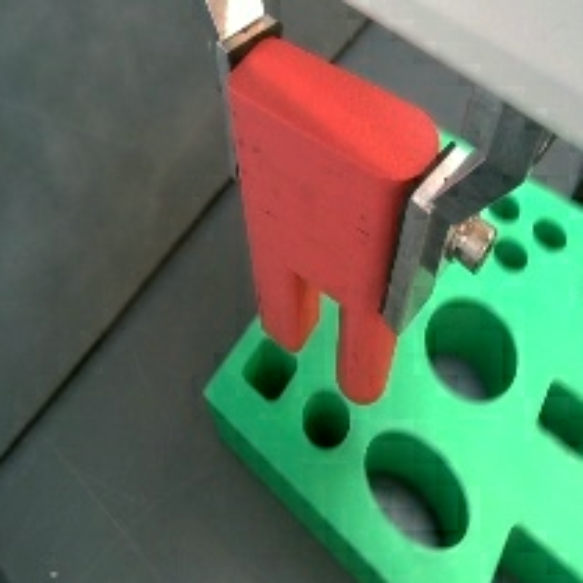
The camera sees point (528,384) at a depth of 9.5 in.
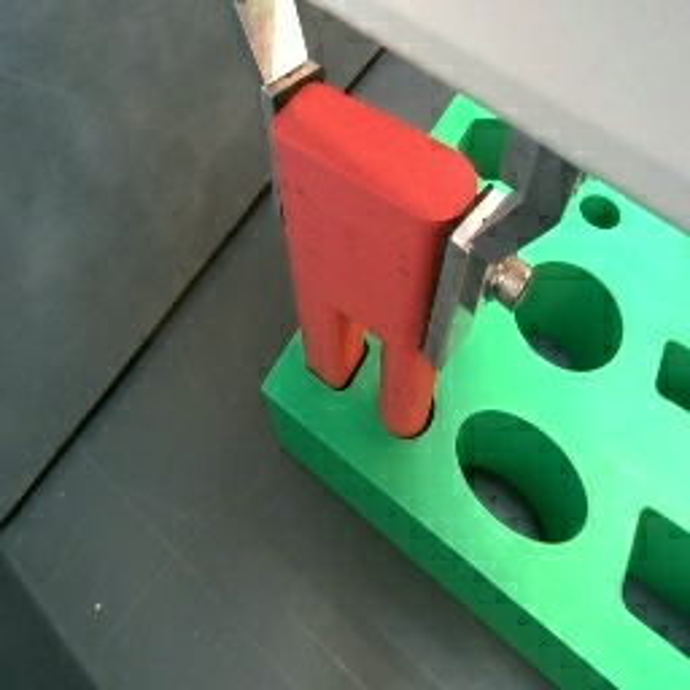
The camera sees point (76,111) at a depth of 10.3 in.
